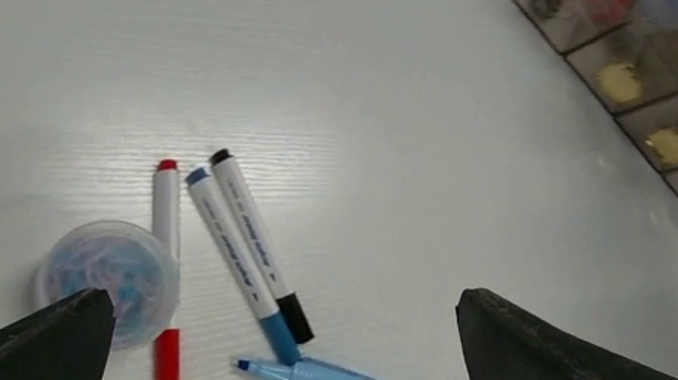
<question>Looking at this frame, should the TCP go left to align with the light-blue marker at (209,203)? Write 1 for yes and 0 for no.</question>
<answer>1</answer>
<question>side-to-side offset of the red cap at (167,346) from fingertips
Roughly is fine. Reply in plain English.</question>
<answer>Estimate: 67 mm to the left.</answer>
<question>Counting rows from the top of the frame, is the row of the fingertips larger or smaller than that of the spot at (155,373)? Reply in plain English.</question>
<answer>The row number is smaller for the fingertips.</answer>
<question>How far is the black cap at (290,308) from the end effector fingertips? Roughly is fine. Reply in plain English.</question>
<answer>198 mm in a straight line.</answer>
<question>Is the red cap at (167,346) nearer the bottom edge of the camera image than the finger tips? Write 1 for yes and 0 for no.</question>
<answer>1.</answer>
